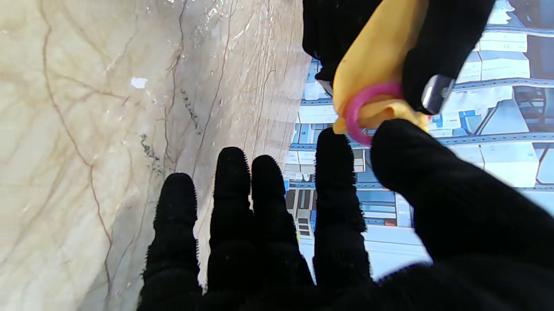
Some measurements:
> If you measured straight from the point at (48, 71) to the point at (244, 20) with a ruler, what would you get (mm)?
approximately 227 mm
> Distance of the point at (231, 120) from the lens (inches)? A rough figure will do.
approximately 11 in
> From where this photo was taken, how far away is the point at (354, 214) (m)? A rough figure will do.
approximately 0.11 m
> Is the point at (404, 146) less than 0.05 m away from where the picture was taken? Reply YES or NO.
NO
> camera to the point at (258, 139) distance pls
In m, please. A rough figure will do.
approximately 0.37 m
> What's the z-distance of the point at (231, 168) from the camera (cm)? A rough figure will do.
approximately 12 cm
